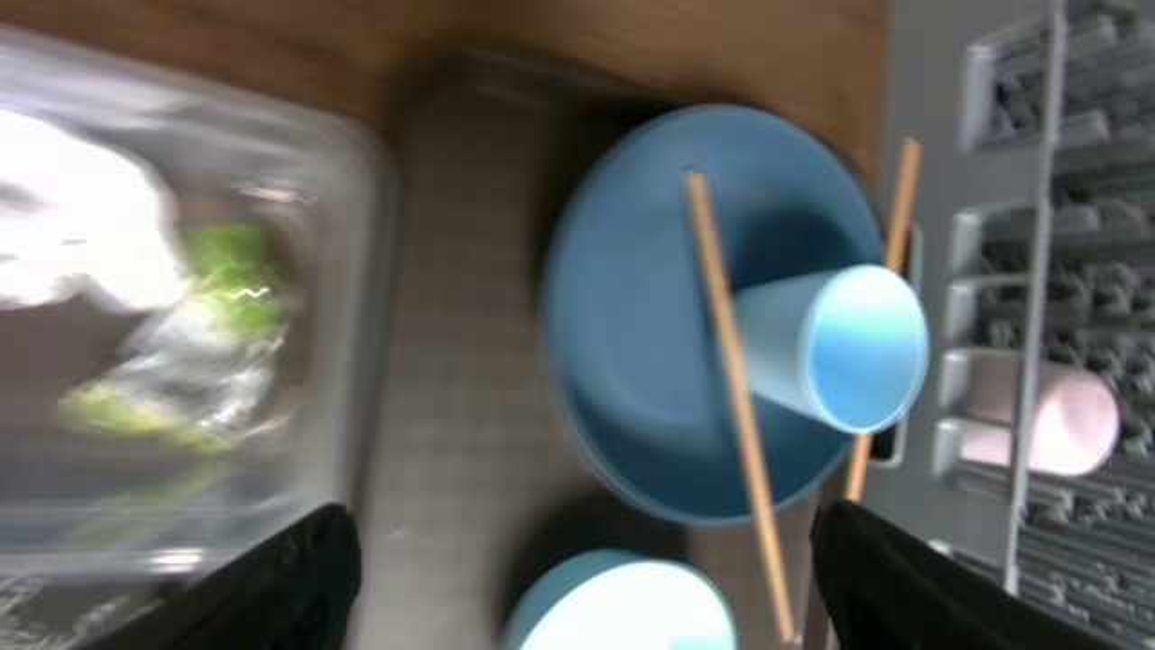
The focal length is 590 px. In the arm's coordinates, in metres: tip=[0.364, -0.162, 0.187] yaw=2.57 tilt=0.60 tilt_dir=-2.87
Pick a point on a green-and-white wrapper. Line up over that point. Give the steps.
Green-and-white wrapper: pixel (228, 297)
Going straight down, the gripper lands at: (405, 388)
Gap right in the image ~ -0.067 m
Gap up in the image ~ 0.040 m
Image right, in the arm's axes = (cos(yaw), sin(yaw)) = (cos(2.57), sin(2.57)) = (-0.841, 0.541)
Image up, in the arm's axes = (-sin(yaw), cos(yaw)) = (-0.541, -0.841)
Move = gap right * image right + gap up * image up = -0.067 * (-0.841, 0.541) + 0.040 * (-0.541, -0.841) = (0.035, -0.070) m
Goal = tip + move = (0.364, -0.162) + (0.035, -0.070) = (0.399, -0.232) m
Distance to move = sqrt(0.035**2 + (-0.070)**2) = 0.078 m
Lined up before moving (within 0.02 m)? 0.078 >= 0.02, so no
